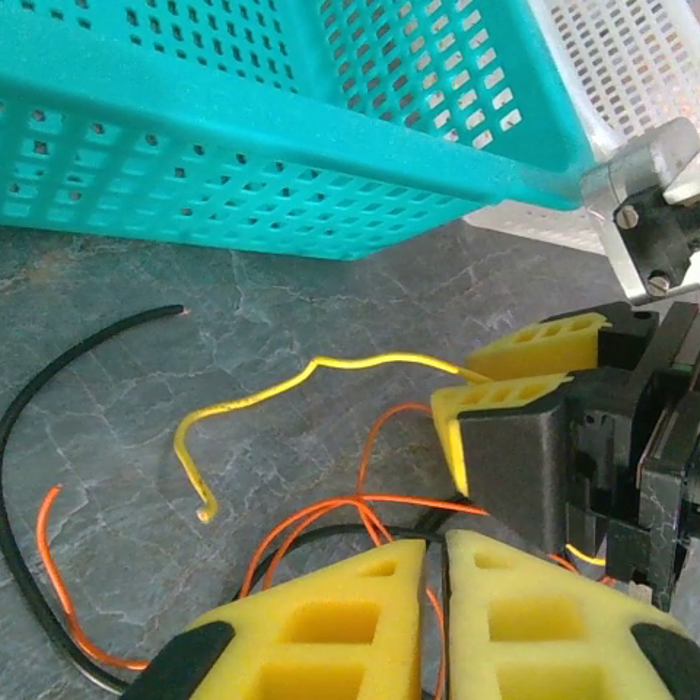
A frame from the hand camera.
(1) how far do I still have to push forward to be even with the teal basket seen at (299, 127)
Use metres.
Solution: 0.059 metres
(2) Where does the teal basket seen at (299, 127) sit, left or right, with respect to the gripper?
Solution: left
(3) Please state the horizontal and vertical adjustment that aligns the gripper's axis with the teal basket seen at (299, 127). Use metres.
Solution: left 0.029 metres / up 0.062 metres
